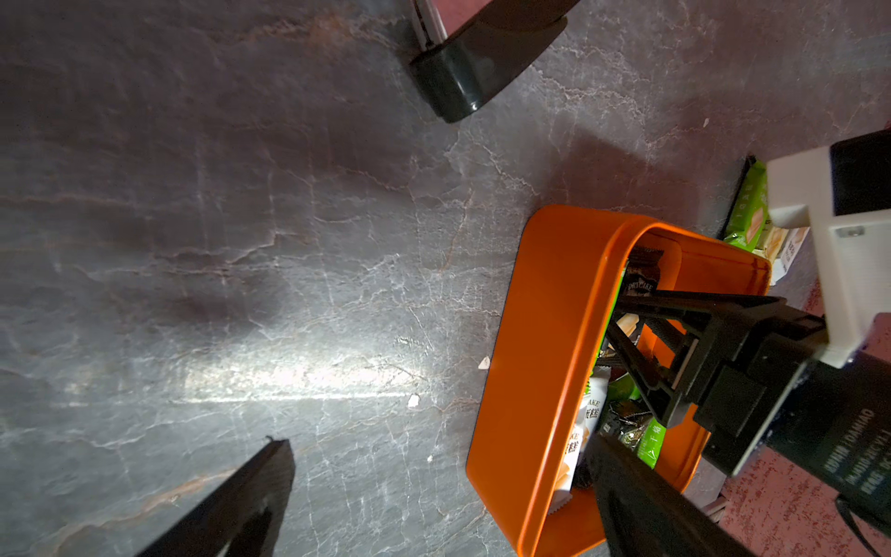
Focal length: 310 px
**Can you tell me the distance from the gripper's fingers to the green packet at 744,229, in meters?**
From the end effector fingertips to the green packet at 744,229 it is 0.340 meters.

